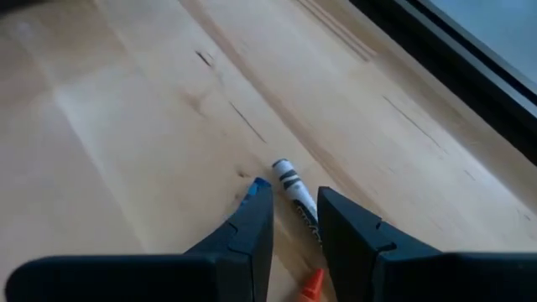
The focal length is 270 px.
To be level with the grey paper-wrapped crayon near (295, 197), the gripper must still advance 0.013 metres.
